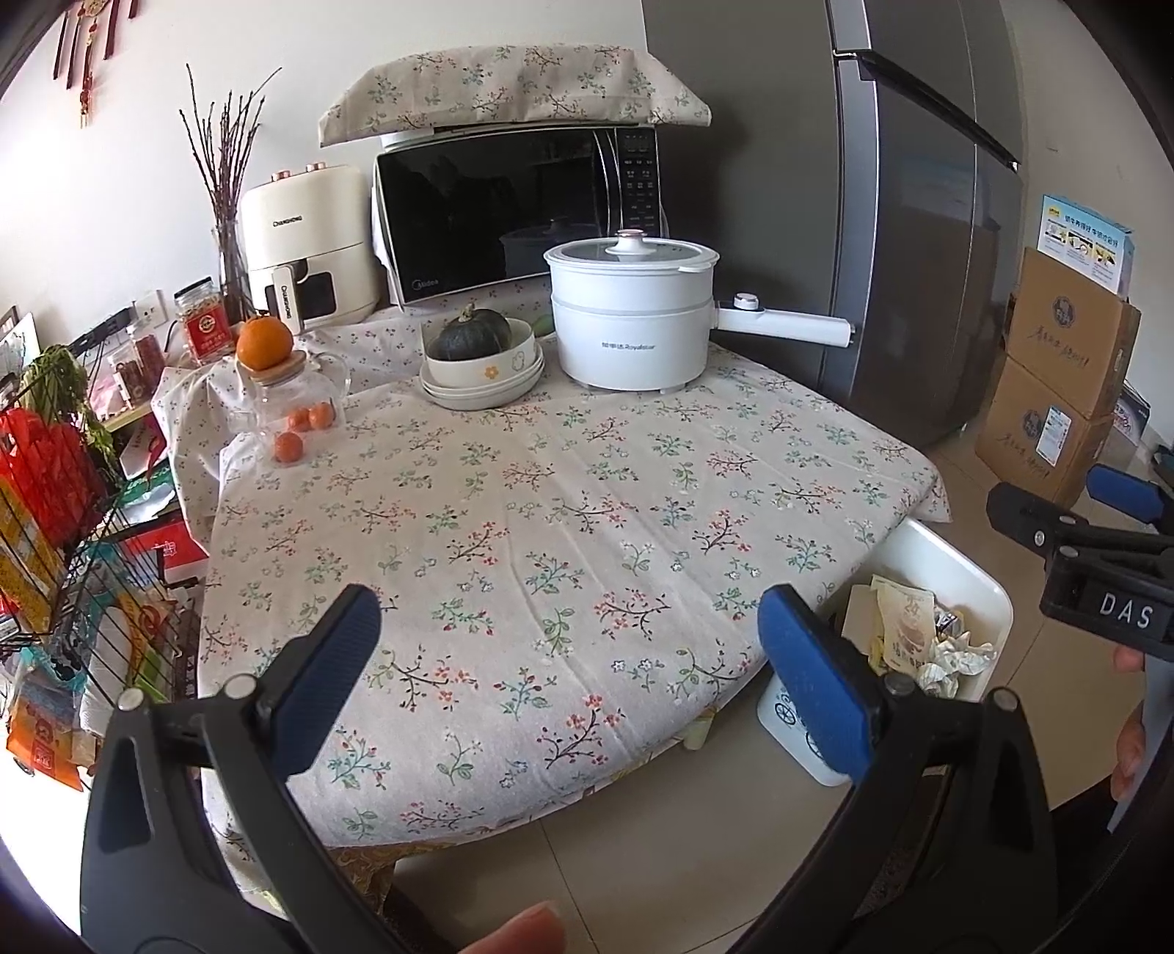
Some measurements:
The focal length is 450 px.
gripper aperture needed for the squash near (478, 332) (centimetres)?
9.8cm.

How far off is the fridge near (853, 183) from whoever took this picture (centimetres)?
45.4cm.

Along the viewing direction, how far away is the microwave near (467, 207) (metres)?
0.579m.

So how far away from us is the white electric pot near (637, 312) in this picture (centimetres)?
50.8cm.

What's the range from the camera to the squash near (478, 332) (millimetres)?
551mm.

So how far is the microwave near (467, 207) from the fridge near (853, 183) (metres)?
0.568m.

